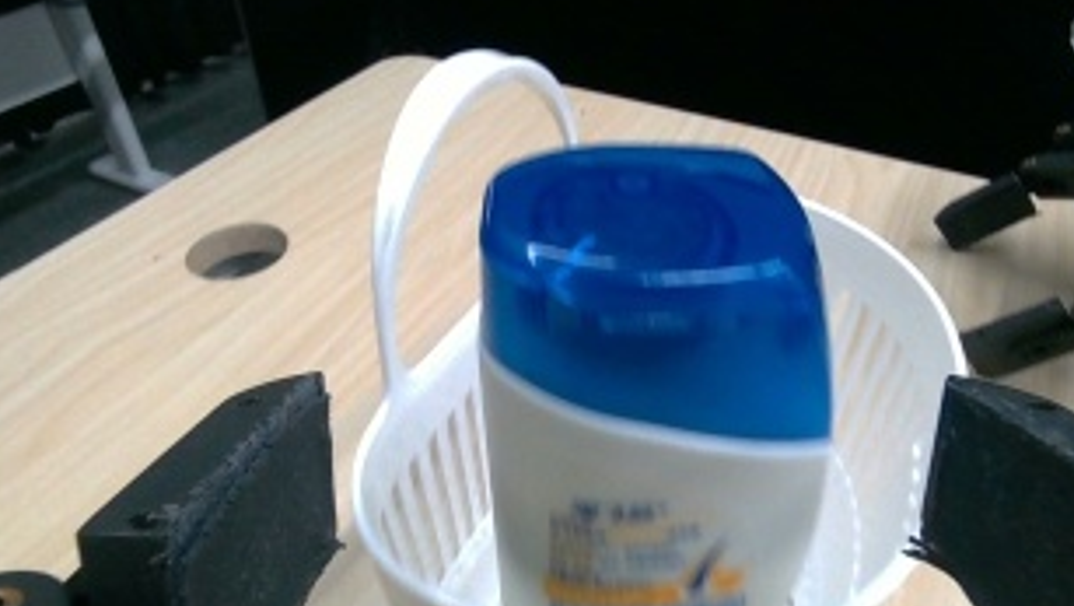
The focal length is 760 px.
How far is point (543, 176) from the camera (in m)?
0.10
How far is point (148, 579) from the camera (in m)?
0.06
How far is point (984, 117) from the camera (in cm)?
91.6
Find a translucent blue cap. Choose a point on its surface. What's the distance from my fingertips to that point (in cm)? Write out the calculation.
Where the fingertips would meet: at (628, 415), depth ≈ 11.4 cm
Translucent blue cap: at (652, 313), depth ≈ 8.9 cm
Forward = object depth - fingertip depth = 8.9 - 11.4 = -2.5 cm
Right of the fingertips ≈ 0.1 cm
Down from the fingertips ≈ -1.3 cm
Total distance = √(forward² + right² + down²) = √((-2.5)² + 0.1² + (-1.3)²) = 2.8 cm
